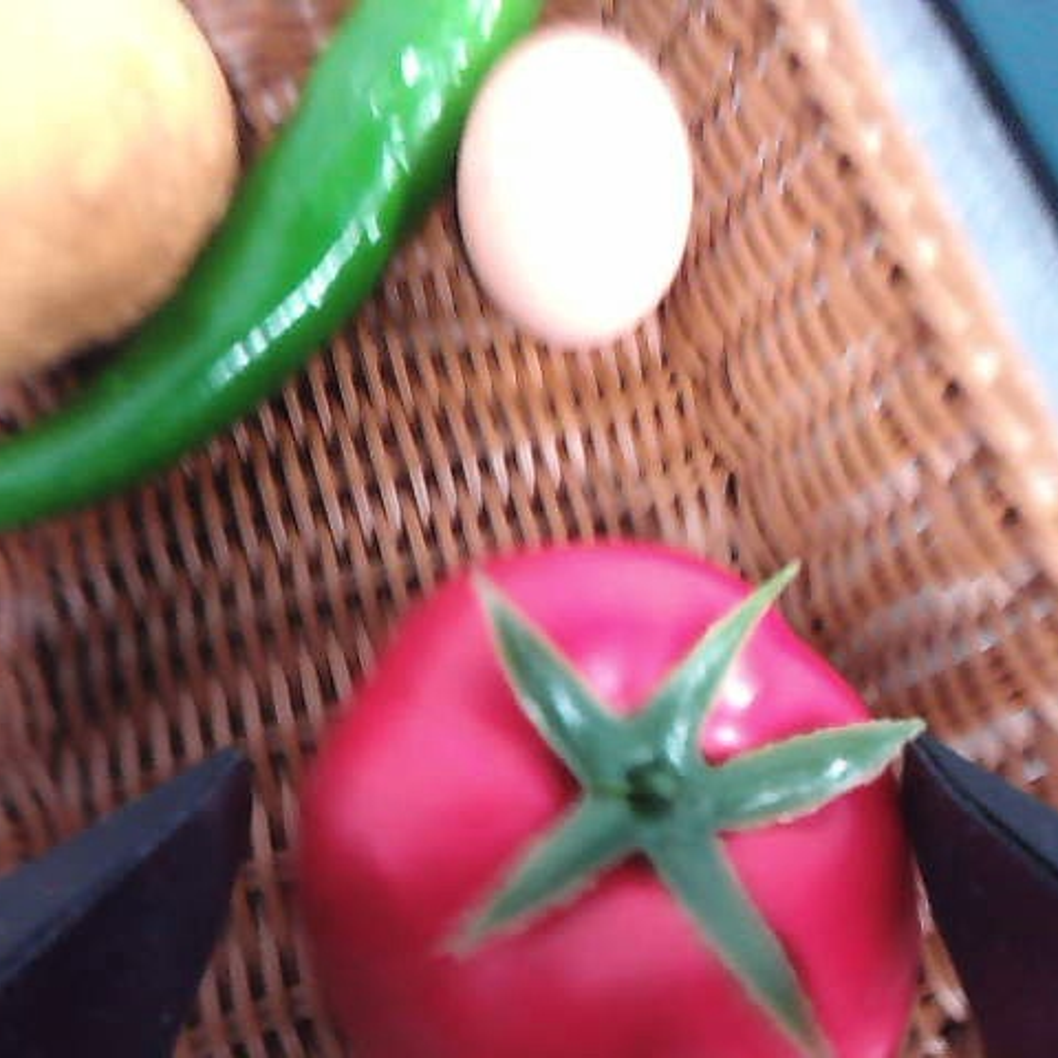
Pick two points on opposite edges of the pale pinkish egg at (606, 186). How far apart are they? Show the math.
True size ≈ 4.4 cm
Edges: (457, 186), (693, 186)
Apparent size = 693 - 457 = 236 px
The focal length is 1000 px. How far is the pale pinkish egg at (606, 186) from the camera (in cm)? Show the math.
Distance from the camera = focal length × true size / apparent size = 1000 × 4.4 / 236 = 18.6 cm
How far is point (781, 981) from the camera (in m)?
0.102
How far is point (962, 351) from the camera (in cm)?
15.2
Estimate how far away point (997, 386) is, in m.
0.151
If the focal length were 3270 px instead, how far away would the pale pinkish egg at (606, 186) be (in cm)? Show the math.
Distance from the camera = focal length × true size / apparent size = 3270 × 4.4 / 236 = 61.0 cm
